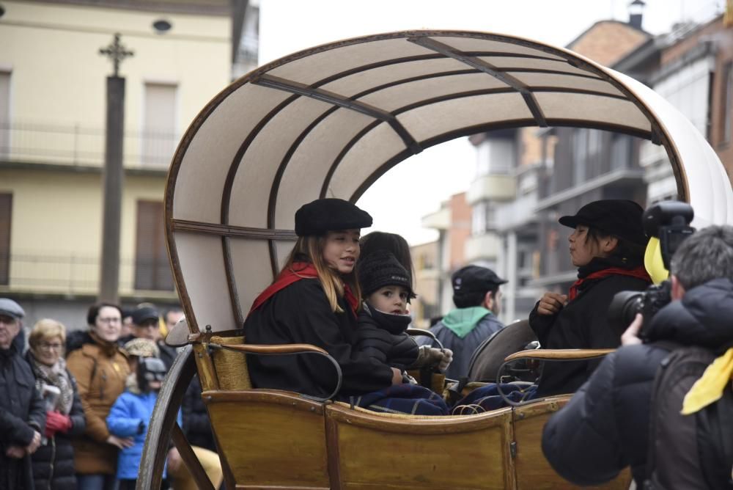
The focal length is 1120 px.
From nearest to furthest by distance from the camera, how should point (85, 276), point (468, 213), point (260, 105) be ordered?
point (260, 105)
point (85, 276)
point (468, 213)

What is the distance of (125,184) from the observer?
32969mm

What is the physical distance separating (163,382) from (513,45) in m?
2.62

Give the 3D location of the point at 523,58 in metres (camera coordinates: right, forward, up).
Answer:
(0.84, 5.99, 1.00)

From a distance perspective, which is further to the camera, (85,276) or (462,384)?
(85,276)

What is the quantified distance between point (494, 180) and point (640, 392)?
54.2m

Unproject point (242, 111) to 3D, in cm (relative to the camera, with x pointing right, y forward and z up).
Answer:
(-70, 630, 76)

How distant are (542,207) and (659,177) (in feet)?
37.5

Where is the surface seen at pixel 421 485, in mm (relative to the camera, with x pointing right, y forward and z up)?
(265, 5344, -1149)

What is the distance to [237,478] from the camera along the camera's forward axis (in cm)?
571

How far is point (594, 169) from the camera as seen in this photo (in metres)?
41.8

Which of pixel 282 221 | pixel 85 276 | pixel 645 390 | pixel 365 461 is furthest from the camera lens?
pixel 85 276

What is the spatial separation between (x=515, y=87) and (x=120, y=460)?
4.08 meters

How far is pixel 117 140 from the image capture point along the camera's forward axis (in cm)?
1269

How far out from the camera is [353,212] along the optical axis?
6.11 metres

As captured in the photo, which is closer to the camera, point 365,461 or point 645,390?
point 645,390

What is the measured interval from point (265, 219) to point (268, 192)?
0.63 ft

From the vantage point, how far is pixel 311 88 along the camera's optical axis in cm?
657

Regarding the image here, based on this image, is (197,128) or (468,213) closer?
(197,128)

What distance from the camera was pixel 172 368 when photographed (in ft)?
20.7

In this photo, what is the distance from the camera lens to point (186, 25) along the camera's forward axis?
108 feet

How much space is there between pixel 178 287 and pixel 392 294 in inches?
50.9

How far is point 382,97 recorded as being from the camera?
24.0 feet
